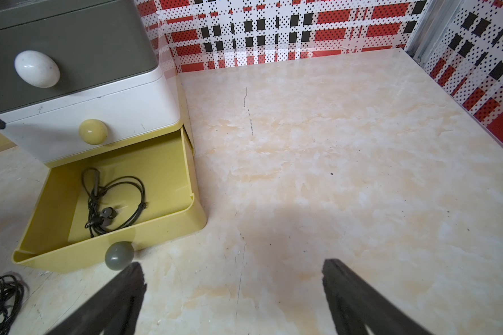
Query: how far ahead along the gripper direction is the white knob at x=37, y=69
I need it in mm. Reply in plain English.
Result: Along the gripper's pointing direction, the white knob at x=37, y=69 lies ahead of the fingertips by 122mm.
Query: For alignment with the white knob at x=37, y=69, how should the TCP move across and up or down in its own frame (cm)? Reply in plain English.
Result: The in-plane displacement from the gripper axis to the white knob at x=37, y=69 amounts to 17.4cm to the left and 8.5cm up.
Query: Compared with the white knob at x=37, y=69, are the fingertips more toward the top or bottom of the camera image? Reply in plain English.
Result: The fingertips are closer to the bottom edge than the white knob at x=37, y=69.
